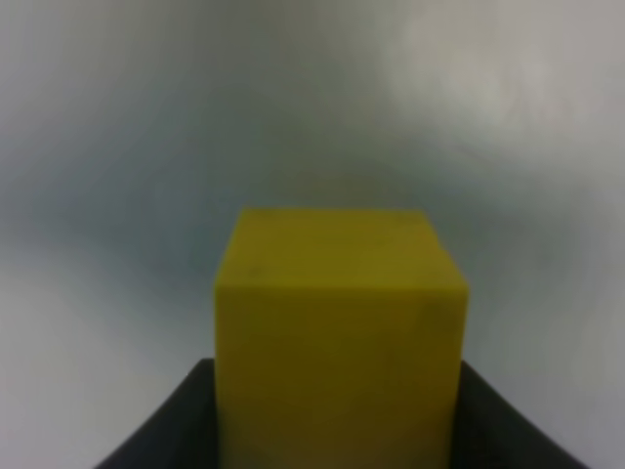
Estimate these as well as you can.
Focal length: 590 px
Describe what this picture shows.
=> A blurry close-up of a yellow block with dark gripper parts on either side of it, in front of a plain greyish surface.
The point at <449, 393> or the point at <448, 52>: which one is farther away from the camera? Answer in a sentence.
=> I'd go with the point at <448, 52>.
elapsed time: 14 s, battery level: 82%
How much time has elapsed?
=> 14 s
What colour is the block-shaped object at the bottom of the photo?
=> Dark yellow
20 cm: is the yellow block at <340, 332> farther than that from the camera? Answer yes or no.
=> no
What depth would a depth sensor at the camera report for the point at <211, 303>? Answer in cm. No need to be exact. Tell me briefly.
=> 17 cm or so.
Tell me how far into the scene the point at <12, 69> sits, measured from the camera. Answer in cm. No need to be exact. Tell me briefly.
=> Approximately 15 cm.
